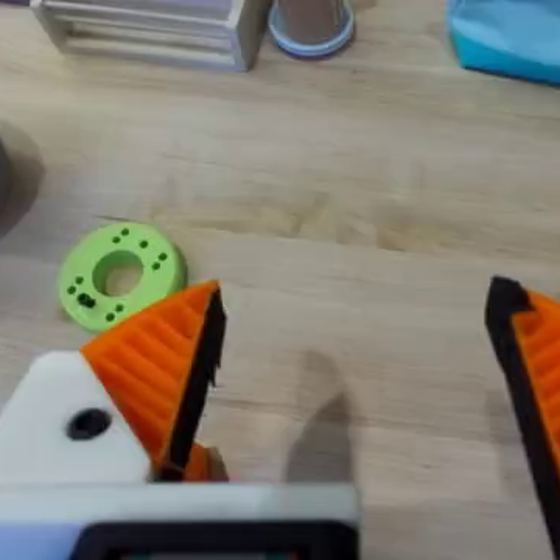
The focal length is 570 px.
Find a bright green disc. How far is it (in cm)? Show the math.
Location: (125, 246)
Edge pixels: (62, 301), (168, 243)
Size in pixels = √((168 - 62)² + (301 - 243)²) = 121 px
Physical size ≈ 8.6 cm
Depth = focal length × physical size / size in pixels = 570 × 8.6 / 121 = 40.5 cm
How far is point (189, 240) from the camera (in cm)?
45.3
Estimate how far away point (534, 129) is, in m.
0.49
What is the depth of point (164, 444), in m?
0.17
